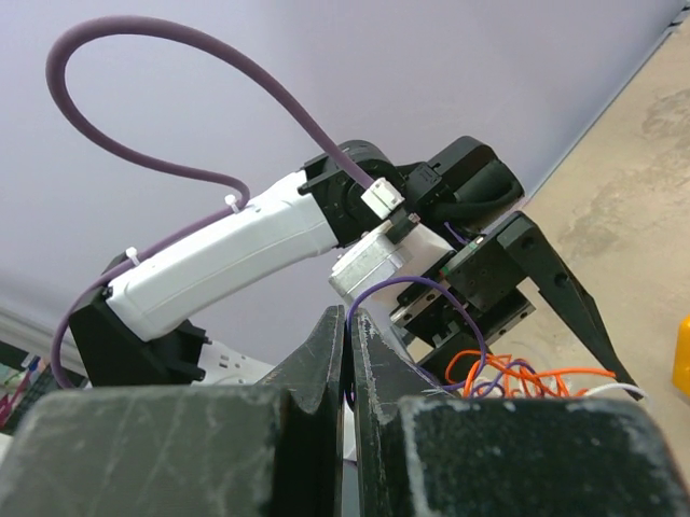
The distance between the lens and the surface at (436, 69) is 642 mm.
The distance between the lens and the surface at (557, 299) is 259 mm.
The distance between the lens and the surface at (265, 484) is 31 mm.
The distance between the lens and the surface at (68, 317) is 320 mm.
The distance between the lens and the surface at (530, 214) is 669 mm.
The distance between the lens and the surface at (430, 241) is 260 mm.
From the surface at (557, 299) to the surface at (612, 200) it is 384 mm.
